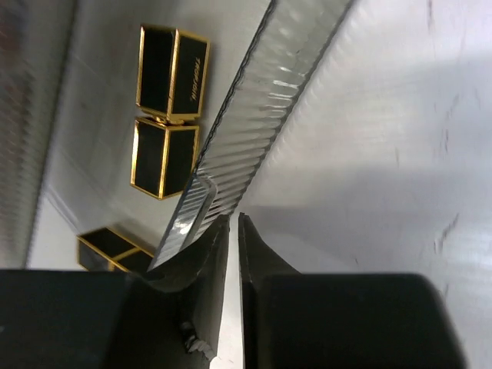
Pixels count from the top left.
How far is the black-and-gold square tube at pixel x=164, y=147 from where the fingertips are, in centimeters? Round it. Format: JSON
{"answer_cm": 5}
